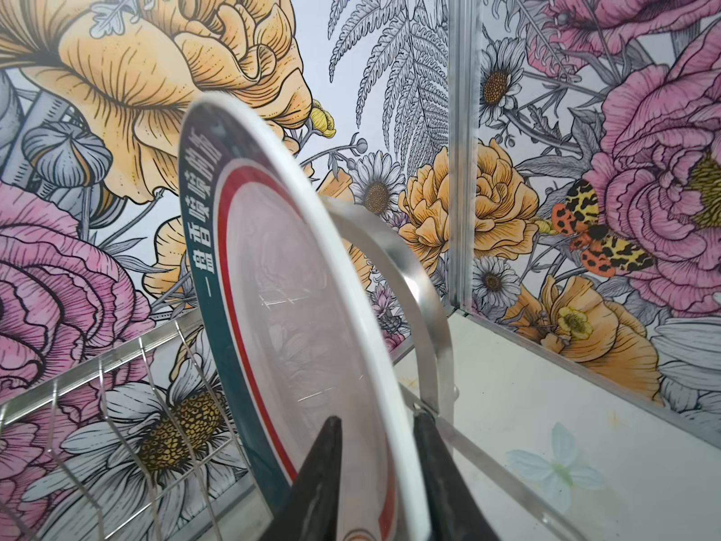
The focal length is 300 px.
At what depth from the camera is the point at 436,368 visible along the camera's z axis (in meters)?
0.13

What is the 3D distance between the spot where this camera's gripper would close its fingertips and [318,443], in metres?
0.02

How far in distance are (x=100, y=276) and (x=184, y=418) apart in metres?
0.20

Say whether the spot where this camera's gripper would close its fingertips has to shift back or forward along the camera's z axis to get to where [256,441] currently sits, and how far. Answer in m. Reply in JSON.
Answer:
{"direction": "forward", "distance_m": 0.098}

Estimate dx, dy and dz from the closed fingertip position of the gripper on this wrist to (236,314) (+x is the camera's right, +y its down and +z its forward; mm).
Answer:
(-77, -24, 89)

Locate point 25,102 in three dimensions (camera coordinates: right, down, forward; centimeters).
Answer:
(-26.0, -12.3, 24.8)

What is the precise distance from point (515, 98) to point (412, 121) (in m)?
0.17

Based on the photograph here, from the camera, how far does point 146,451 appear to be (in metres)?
0.39

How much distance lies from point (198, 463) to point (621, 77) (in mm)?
736

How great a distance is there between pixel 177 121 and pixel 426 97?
37.5 centimetres

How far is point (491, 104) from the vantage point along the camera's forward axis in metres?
0.51

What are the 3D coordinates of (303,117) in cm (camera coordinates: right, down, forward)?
(-7.1, -18.0, 38.2)

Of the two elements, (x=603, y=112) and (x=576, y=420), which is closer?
(x=603, y=112)

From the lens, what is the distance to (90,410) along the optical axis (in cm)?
33.8

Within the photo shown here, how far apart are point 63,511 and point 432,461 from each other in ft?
1.56

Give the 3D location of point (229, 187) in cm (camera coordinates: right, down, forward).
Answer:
(-5.7, -3.4, 13.5)

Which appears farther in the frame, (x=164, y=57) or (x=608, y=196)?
(x=608, y=196)

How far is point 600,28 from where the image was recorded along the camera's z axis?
361 millimetres

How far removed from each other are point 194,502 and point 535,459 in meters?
0.48

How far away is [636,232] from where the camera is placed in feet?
1.38

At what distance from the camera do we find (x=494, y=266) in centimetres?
64.3

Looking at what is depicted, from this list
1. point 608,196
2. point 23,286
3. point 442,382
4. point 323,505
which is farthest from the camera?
point 608,196

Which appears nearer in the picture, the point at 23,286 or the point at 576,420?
the point at 23,286

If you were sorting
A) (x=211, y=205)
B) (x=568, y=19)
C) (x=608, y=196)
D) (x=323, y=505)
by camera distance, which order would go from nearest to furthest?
(x=323, y=505) < (x=211, y=205) < (x=568, y=19) < (x=608, y=196)

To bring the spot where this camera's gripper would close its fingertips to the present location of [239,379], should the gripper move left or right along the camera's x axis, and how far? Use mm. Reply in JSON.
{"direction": "left", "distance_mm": 80}

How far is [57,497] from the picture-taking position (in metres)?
0.34

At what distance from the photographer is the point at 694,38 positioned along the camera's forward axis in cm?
30.7
